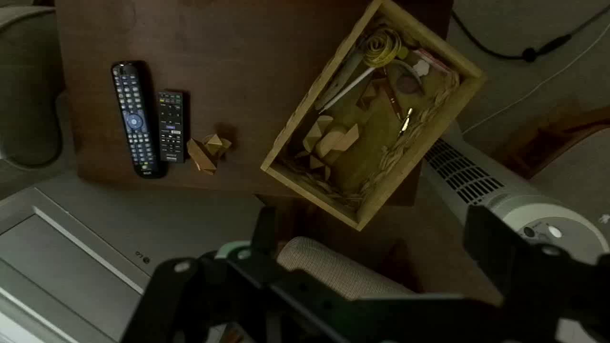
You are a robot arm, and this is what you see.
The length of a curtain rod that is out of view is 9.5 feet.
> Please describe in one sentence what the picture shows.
A dim view from above shows a brown table bearing two remote controls, some angular wooden pieces and a wooden tray of assorted small items, with a white vented appliance nearby.
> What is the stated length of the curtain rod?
9.5 feet
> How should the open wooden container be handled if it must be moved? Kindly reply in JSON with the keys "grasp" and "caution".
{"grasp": "Hold it firmly by its raised sides", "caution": "Keep it level so that the loose contents do not spill"}
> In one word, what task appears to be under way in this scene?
Tidying
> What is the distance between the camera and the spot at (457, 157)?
about 0.801 m
